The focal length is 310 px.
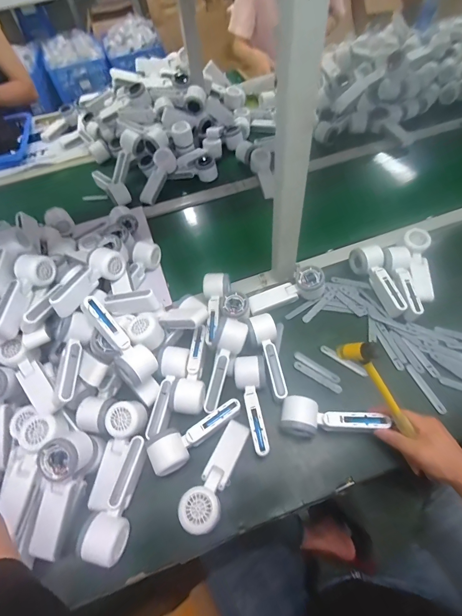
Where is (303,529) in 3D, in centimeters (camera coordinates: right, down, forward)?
(20.4, 62.5, 87.0)

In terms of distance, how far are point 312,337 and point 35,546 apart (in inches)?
21.76

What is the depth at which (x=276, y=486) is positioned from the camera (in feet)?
1.61

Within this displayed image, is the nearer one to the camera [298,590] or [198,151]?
[298,590]

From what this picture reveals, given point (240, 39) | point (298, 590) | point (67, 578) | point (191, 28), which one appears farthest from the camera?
point (240, 39)

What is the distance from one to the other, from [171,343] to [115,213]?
381mm

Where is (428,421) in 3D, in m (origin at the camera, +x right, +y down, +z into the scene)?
(0.294, 0.170, 0.459)

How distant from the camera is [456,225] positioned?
0.79 m

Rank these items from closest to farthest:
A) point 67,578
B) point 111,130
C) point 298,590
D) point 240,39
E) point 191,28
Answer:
point 67,578
point 298,590
point 191,28
point 111,130
point 240,39

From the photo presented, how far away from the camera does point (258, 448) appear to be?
1.598 feet

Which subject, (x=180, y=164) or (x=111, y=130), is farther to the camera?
(x=111, y=130)

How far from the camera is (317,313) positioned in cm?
65.0

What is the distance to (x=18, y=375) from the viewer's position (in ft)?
1.78

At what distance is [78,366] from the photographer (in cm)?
53.1

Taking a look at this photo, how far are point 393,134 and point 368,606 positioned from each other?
115.4 centimetres

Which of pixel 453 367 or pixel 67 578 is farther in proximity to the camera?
pixel 453 367

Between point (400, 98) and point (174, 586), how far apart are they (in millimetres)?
1521

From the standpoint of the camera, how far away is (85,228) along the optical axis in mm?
795

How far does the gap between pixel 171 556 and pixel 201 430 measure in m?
0.18

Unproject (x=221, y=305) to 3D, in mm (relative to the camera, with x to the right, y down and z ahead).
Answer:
(-19, -6, 621)

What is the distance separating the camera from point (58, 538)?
1.428 feet

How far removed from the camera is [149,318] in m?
0.56

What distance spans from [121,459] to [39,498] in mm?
118
